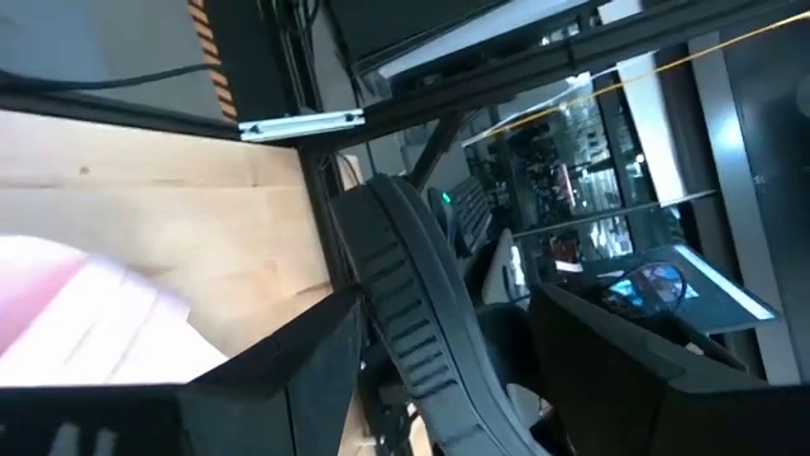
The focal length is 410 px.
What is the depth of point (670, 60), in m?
3.004
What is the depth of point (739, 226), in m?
2.984
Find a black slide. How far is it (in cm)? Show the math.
Position in the image: (420, 309)
Edges: (388, 350), (474, 309)
Size in pixels = sqrt((474 - 388)^2 + (350 - 309)^2) = 95 px
Actual size ≈ 2.5 cm
Distance from the camera = focal length * actual size / size in pixels = 410 * 2.5 / 95 = 10.8 cm
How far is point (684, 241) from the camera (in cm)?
315.7
